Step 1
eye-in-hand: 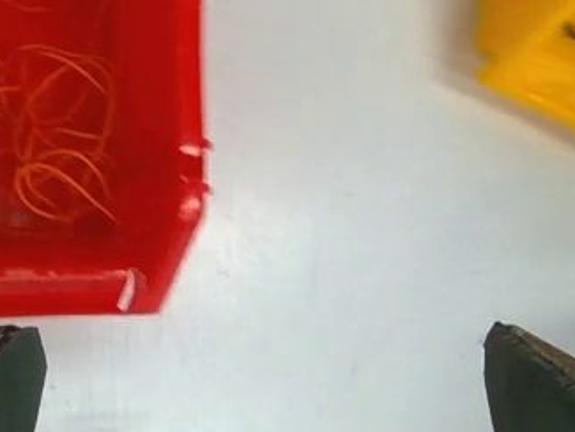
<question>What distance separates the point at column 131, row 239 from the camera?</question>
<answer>In this image, the depth of the point at column 131, row 239 is roughly 279 mm.</answer>
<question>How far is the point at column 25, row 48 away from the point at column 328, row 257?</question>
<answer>Going straight from the point at column 25, row 48 to the point at column 328, row 257 covers 163 mm.</answer>
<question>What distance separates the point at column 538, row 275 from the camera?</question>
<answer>Along the camera's viewing axis, the point at column 538, row 275 is 418 mm out.</answer>
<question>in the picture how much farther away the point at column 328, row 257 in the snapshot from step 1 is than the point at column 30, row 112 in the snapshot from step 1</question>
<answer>The depth of the point at column 328, row 257 in the snapshot from step 1 exceeds that of the point at column 30, row 112 in the snapshot from step 1 by 80 mm.</answer>
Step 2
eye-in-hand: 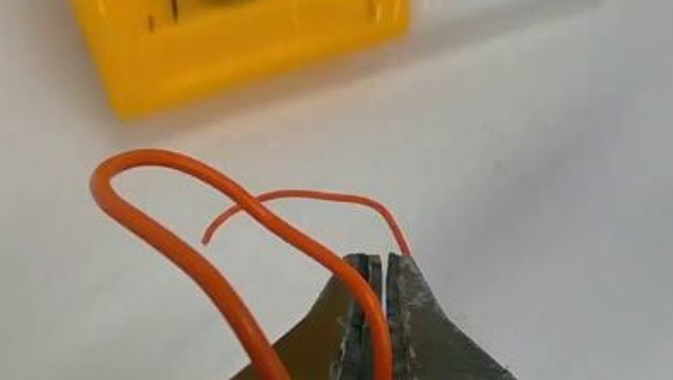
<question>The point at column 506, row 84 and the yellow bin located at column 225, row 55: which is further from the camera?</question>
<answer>Given the point at column 506, row 84 and the yellow bin located at column 225, row 55, the farther one from the lens is the point at column 506, row 84.</answer>
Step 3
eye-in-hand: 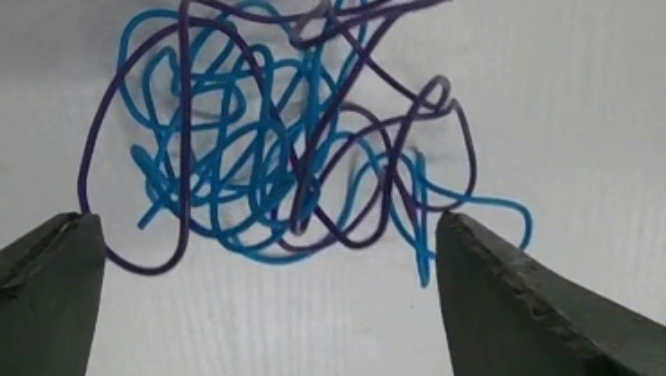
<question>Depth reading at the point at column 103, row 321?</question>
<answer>The depth of the point at column 103, row 321 is 230 mm.</answer>
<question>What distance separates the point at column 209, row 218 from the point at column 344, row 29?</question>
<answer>The estimated distance from the point at column 344, row 29 to the point at column 209, row 218 is 66 mm.</answer>
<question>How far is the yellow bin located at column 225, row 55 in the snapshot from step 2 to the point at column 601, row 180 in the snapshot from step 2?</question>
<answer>The yellow bin located at column 225, row 55 in the snapshot from step 2 and the point at column 601, row 180 in the snapshot from step 2 sit about 164 mm from each other.</answer>
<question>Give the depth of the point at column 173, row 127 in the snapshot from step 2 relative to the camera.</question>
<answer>The camera sees the point at column 173, row 127 in the snapshot from step 2 at a depth of 304 mm.</answer>
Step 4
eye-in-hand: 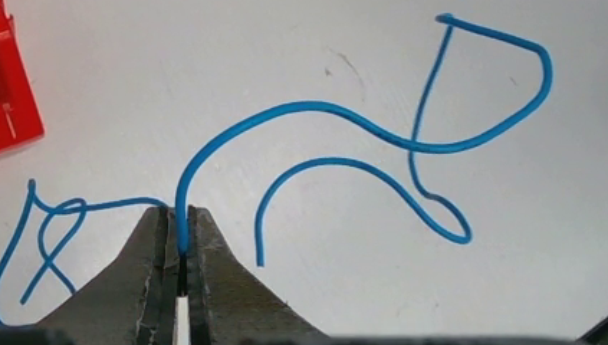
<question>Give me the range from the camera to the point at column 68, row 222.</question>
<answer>The point at column 68, row 222 sits 338 mm from the camera.</answer>
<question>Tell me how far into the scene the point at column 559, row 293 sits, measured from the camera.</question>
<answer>From the viewpoint of this photo, the point at column 559, row 293 is 458 mm away.</answer>
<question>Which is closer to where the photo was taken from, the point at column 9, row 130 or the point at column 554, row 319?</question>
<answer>Measured from the camera, the closer of the point at column 9, row 130 and the point at column 554, row 319 is the point at column 9, row 130.</answer>
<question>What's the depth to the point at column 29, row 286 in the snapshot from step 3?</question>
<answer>In camera coordinates, the point at column 29, row 286 in the snapshot from step 3 has a depth of 103 mm.</answer>
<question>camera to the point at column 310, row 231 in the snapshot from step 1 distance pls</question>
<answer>The z-distance from the camera to the point at column 310, row 231 in the snapshot from step 1 is 358 mm.</answer>
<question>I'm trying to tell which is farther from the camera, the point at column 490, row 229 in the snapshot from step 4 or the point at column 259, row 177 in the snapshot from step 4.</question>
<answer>Of the two, the point at column 490, row 229 in the snapshot from step 4 and the point at column 259, row 177 in the snapshot from step 4, the farther is the point at column 490, row 229 in the snapshot from step 4.</answer>
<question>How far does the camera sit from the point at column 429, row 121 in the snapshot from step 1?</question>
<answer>The estimated depth of the point at column 429, row 121 in the snapshot from step 1 from the camera is 383 mm.</answer>
